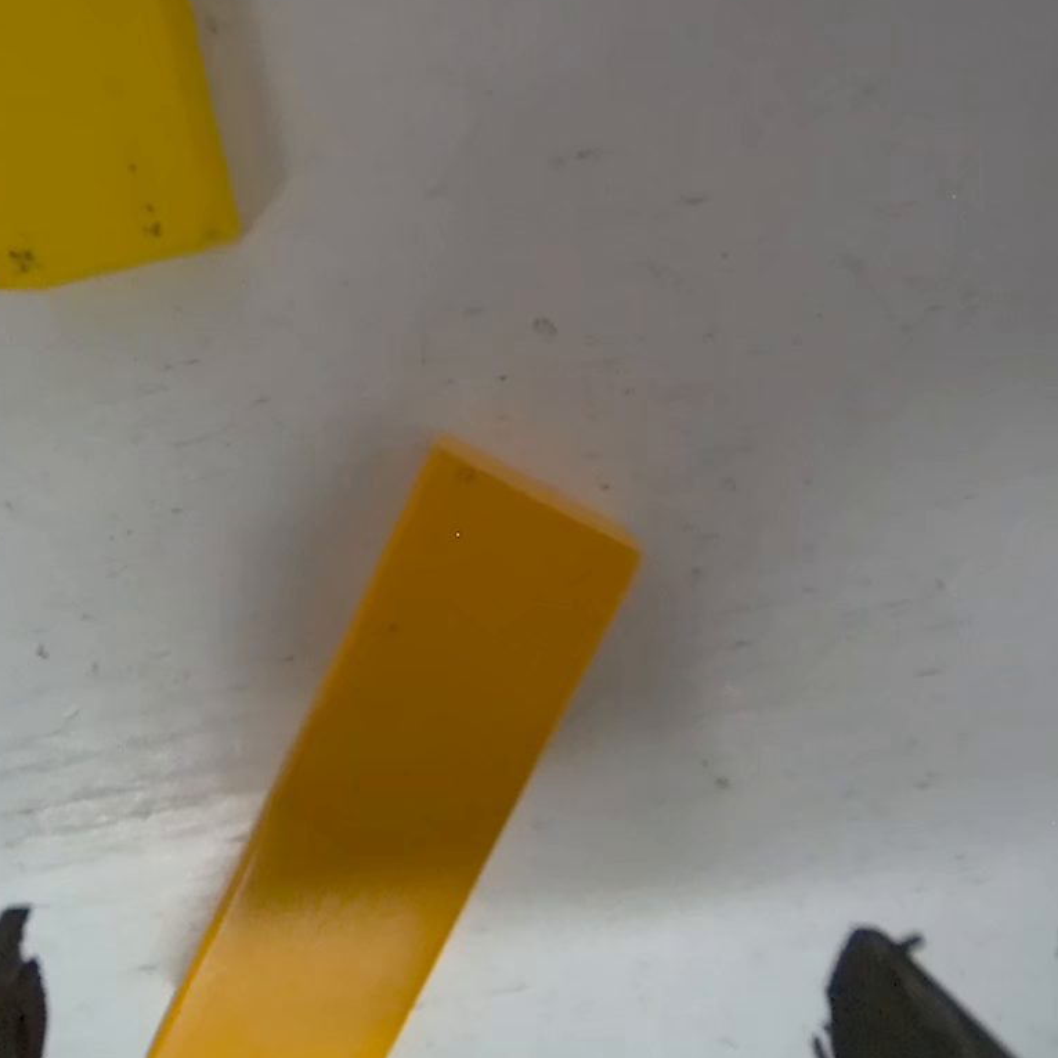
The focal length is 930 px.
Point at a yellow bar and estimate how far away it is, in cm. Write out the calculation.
Pixel: (501, 573)
Edges: (292, 753), (489, 852)
Size in pixels = √((489 − 292)² + (852 − 753)²) = 220 px
Actual size ≈ 2.8 cm
Distance = focal length × actual size ÷ size in pixels = 930 × 2.8 ÷ 220 = 11.8 cm
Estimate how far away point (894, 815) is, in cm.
13.5
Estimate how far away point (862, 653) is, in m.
0.13
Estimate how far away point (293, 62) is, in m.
0.12
